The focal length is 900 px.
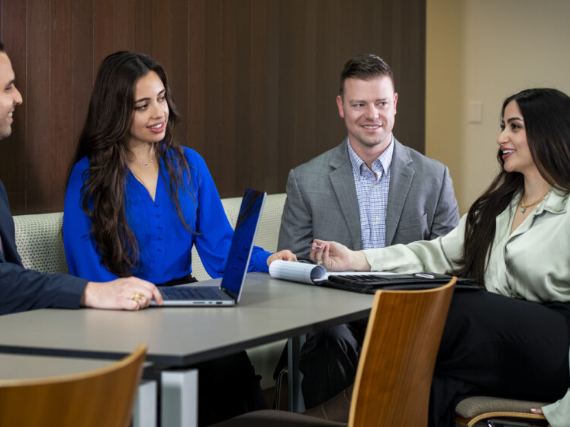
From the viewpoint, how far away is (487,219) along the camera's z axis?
113 inches

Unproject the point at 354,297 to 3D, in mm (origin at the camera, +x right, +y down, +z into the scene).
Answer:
(183, 223, 2374)

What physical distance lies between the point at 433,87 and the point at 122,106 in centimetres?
380

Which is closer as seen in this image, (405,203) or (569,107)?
(569,107)

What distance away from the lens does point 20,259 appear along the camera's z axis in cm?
275

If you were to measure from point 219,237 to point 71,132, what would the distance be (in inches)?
29.0

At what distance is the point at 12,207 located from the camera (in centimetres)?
314

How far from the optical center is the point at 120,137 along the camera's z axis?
2953 mm

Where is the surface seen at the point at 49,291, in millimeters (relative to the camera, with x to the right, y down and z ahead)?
(-580, 193, 2185)

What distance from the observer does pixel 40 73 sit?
3.22 m

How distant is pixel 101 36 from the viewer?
137 inches

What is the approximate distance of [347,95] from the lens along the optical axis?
3501mm

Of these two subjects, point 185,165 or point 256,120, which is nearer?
point 185,165

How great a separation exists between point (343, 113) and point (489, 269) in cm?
104

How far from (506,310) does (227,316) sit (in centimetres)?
83

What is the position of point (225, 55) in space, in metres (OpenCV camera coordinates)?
(-0.28, -0.75, 4.27)

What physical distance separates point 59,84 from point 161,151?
0.53 meters

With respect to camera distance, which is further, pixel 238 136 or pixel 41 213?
pixel 238 136

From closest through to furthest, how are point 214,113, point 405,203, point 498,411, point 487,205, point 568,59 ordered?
point 498,411, point 487,205, point 405,203, point 214,113, point 568,59

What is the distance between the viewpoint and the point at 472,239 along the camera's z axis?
9.52 ft

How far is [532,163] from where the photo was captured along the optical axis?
276cm

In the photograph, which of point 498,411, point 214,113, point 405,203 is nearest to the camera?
point 498,411

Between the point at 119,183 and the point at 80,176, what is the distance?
13 cm
